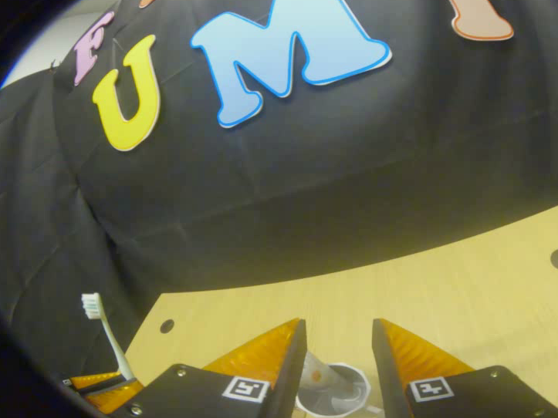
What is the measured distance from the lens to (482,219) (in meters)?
0.36

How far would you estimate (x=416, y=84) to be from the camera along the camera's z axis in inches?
12.22

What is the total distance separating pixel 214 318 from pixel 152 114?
53.8cm

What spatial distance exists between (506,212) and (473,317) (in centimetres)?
27.8

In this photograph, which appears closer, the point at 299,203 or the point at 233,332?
the point at 233,332

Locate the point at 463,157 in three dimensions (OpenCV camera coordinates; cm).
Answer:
(30.1, -10.8, 33.7)

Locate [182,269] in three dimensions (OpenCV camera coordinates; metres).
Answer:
(-0.310, 0.202, 0.735)

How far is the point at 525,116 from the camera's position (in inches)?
10.28

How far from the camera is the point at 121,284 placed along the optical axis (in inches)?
34.93

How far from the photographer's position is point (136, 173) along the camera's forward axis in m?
0.62

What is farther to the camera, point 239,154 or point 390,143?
point 239,154

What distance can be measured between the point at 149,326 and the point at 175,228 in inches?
11.91

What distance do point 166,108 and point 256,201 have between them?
1.098 ft

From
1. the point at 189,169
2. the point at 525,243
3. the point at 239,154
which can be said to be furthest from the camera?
the point at 189,169

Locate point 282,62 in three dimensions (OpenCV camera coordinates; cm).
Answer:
(-0.9, -28.8, 37.6)

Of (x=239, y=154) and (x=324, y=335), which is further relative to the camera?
(x=239, y=154)

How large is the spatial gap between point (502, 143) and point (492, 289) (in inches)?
11.39

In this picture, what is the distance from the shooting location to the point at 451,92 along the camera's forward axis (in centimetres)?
29.8

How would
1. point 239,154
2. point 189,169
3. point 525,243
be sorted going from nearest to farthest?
point 525,243
point 239,154
point 189,169

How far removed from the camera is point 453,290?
27.9 cm

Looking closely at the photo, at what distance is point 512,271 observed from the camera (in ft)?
0.79

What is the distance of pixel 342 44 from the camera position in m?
0.32

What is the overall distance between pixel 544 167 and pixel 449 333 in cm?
41.8
